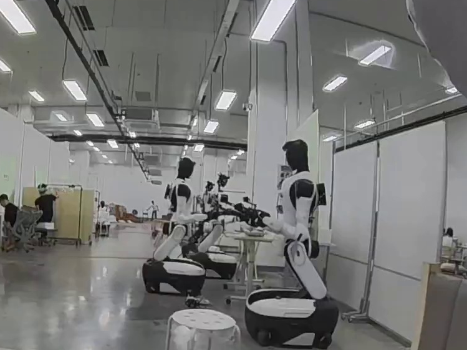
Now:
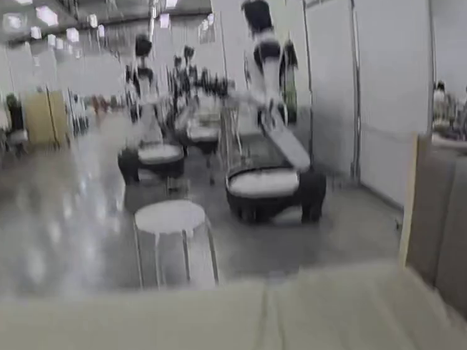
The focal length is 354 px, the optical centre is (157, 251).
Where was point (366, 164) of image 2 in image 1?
[375, 300]
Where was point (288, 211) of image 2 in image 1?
[300, 336]
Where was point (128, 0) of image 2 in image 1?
[170, 121]
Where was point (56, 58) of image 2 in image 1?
[90, 161]
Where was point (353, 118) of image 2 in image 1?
[367, 258]
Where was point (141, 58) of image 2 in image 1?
[181, 177]
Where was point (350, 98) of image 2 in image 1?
[366, 239]
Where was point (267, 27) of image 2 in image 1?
[304, 166]
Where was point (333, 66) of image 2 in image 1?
[354, 208]
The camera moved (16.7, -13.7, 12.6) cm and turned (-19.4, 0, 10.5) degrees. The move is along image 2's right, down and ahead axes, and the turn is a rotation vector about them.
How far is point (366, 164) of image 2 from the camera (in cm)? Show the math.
Match in image 1: (375, 300)
Lens distortion: too large to triangulate
Depth ≈ 277.6 cm
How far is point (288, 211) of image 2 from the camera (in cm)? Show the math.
Match in image 1: (300, 336)
Lens distortion: too large to triangulate
Depth ≈ 238.9 cm
